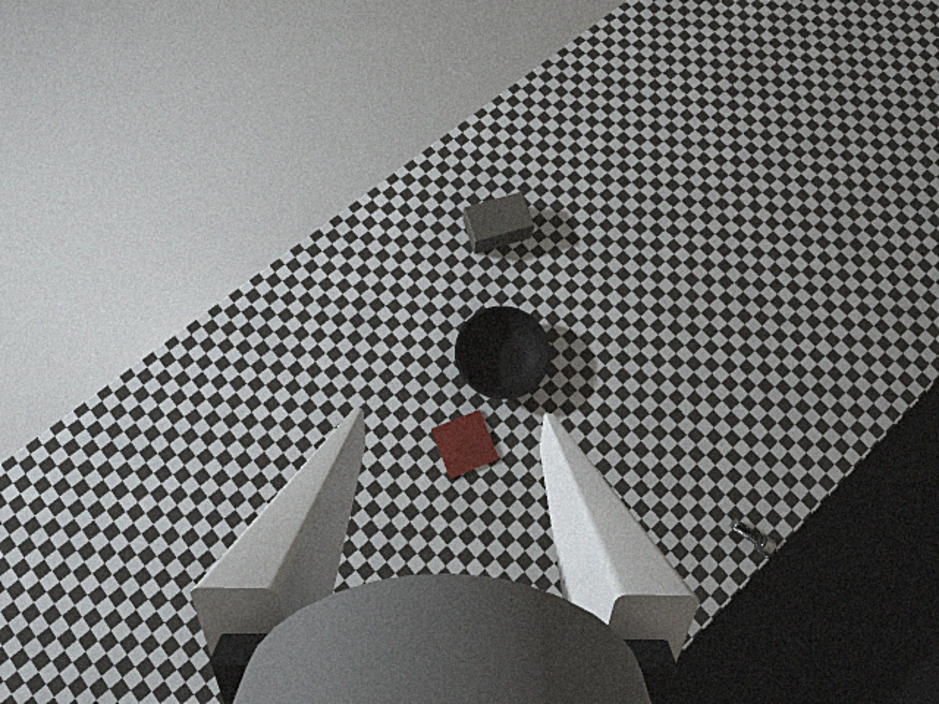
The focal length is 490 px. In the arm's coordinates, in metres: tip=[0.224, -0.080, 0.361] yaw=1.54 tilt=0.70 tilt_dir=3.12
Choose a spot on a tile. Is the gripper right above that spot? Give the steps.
Tile: at (464, 443)
Going straight down, the gripper lands at: (455, 448)
Gap right in the image: about 0.008 m
Gap up in the image: about 0.004 m
Image right, in the arm's axes = (cos(yaw), sin(yaw)) = (cos(1.54), sin(1.54)) = (0.031, 1.000)
Image up, in the arm's axes = (-sin(yaw), cos(yaw)) = (-1.000, 0.031)
Move = gap right * image right + gap up * image up = 0.008 * (0.031, 1.000) + 0.004 * (-1.000, 0.031) = (-0.004, 0.008) m
New position = tip + move = (0.224, -0.080) + (-0.004, 0.008) = (0.220, -0.072) m
Distance to move = sqrt((-0.004)^2 + 0.008^2) = 0.009 m
Lined up (within 0.02 m)? 0.009 < 0.02, so yes
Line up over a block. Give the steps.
Block: at (498, 222)
Going straight down, the gripper lands at: (455, 448)
Gap right in the image: about 0.035 m
Gap up in the image: about 0.208 m
Image right, in the arm's axes = (cos(yaw), sin(yaw)) = (cos(1.54), sin(1.54)) = (0.031, 1.000)
Image up, in the arm's axes = (-sin(yaw), cos(yaw)) = (-1.000, 0.031)
Move = gap right * image right + gap up * image up = 0.035 * (0.031, 1.000) + 0.208 * (-1.000, 0.031) = (-0.207, 0.041) m
New position = tip + move = (0.224, -0.080) + (-0.207, 0.041) = (0.017, -0.039) m
Distance to move = sqrt((-0.207)^2 + 0.041^2) = 0.211 m
Lined up before moving (within 0.02 m)? 0.211 >= 0.02, so no
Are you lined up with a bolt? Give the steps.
Bolt: at (756, 539)
Going straight down, the gripper lands at: (455, 448)
Gap right in the image: about 0.260 m
Gap up in the image: about -0.072 m
Image right, in the arm's axes = (cos(yaw), sin(yaw)) = (cos(1.54), sin(1.54)) = (0.031, 1.000)
Image up, in the arm's axes = (-sin(yaw), cos(yaw)) = (-1.000, 0.031)
Move = gap right * image right + gap up * image up = 0.260 * (0.031, 1.000) + (-0.072) * (-1.000, 0.031) = (0.080, 0.258) m
New position = tip + move = (0.224, -0.080) + (0.080, 0.258) = (0.304, 0.178) m
Distance to move = sqrt(0.080^2 + 0.258^2) = 0.270 m
Lined up (within 0.02 m)? 0.270 >= 0.02, so no
